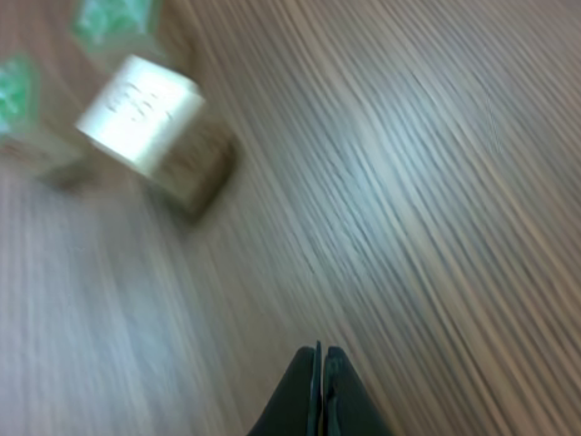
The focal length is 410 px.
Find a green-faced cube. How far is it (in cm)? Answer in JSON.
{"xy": [15, 113], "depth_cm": 13.8}
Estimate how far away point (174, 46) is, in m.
0.156
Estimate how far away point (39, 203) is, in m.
0.162
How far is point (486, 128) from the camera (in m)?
0.125
